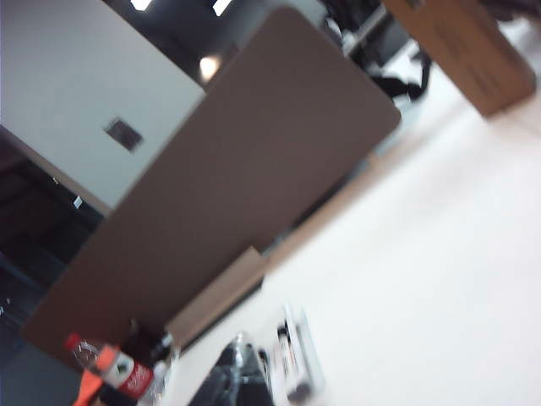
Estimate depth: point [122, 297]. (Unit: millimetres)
approx. 1012 millimetres

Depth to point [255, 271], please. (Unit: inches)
approx. 34.4 inches

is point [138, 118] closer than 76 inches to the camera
no

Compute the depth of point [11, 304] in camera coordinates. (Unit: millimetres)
approx. 4025 millimetres

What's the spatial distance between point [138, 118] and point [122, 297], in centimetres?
approx. 171.0 centimetres

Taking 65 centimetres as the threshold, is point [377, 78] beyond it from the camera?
yes

